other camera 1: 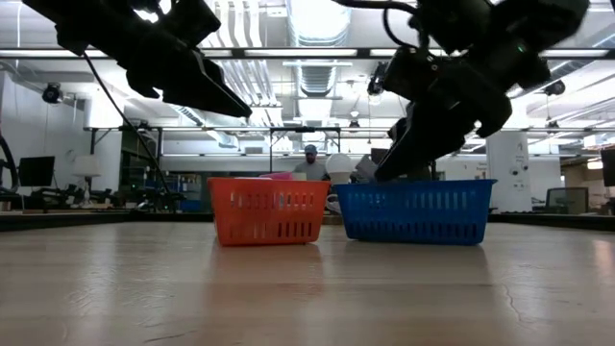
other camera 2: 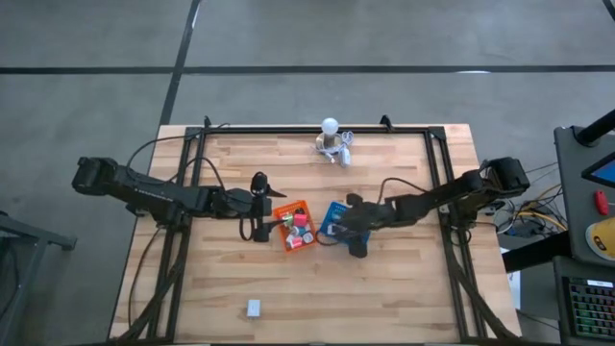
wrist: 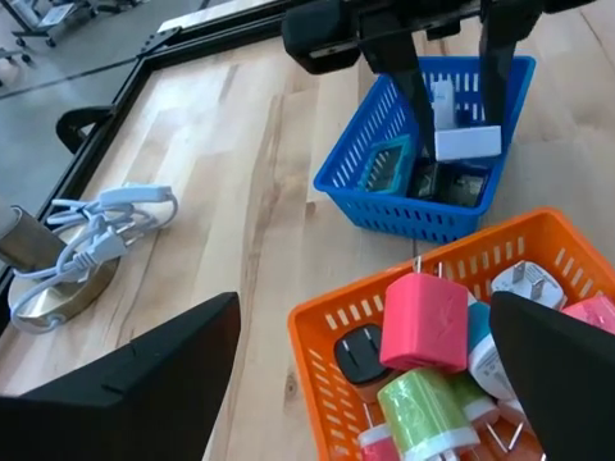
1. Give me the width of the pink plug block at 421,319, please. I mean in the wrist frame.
38 millimeters
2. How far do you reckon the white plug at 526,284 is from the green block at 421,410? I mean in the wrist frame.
88 millimeters
